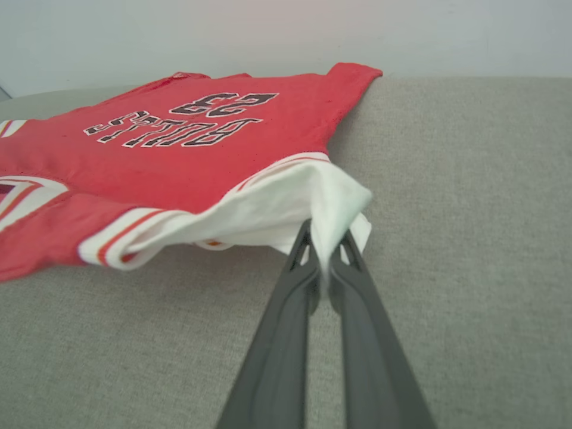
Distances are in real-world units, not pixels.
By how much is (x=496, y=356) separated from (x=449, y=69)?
1.555ft

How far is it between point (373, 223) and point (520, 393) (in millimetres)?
128

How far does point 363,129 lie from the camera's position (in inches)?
10.84

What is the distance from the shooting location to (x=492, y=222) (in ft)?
0.618

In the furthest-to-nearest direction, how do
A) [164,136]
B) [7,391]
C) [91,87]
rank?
1. [91,87]
2. [164,136]
3. [7,391]

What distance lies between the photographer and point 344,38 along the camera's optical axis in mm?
474

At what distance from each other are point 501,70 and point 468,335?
0.480 m

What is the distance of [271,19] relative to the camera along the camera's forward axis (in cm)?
48.8

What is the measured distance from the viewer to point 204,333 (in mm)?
192

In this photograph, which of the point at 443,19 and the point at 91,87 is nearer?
the point at 443,19

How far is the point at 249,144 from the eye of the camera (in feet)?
0.865

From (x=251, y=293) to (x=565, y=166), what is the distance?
0.868 ft

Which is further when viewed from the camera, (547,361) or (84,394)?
(84,394)

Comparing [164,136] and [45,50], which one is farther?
[45,50]

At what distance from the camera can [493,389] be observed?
13.8 cm

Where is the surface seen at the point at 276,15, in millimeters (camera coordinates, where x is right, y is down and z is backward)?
(-16, -331, -479)

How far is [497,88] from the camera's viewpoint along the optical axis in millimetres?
287

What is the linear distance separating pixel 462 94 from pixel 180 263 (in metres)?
0.320

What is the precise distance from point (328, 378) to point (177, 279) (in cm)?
12.5

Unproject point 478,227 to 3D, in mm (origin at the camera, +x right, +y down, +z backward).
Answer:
(134, 9, -188)

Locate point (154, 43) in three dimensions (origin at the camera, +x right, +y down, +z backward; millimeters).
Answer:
(-259, -336, -592)

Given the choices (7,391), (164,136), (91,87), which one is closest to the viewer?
(7,391)

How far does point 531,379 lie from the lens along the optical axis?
13.6cm
